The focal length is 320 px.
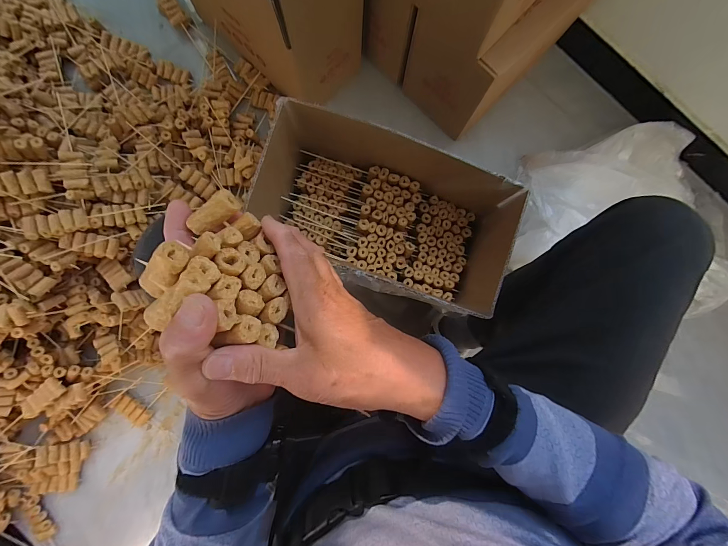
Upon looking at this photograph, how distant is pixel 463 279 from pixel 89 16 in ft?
3.525

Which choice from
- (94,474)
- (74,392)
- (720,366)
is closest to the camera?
(74,392)

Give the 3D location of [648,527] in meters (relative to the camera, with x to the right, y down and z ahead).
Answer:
(0.183, 0.164, 0.209)

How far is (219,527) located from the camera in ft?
0.785

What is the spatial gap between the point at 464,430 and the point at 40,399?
830mm

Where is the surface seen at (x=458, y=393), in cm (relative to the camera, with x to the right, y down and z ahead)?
(5.8, 7.3, 19.7)

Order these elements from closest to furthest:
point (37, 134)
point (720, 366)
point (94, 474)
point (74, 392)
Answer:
point (37, 134) < point (74, 392) < point (94, 474) < point (720, 366)

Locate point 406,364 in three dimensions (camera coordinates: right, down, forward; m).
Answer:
(0.027, 0.057, 0.202)

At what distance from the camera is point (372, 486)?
27.3 centimetres

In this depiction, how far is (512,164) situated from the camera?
80.7cm

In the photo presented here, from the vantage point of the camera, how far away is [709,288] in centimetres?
73.0

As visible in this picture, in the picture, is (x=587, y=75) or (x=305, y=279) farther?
(x=587, y=75)

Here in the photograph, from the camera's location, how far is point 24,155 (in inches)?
22.65

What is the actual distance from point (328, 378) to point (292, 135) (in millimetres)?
458

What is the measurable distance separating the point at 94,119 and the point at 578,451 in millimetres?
1007

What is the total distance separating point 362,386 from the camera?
195 mm

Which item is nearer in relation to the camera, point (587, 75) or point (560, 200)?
point (560, 200)

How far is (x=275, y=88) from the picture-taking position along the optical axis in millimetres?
777

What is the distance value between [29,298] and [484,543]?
79.1 centimetres

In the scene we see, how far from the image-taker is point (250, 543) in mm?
263

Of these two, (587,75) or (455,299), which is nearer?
(455,299)

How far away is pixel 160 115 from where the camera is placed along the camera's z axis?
0.750 meters

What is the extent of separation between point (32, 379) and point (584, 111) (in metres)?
1.363
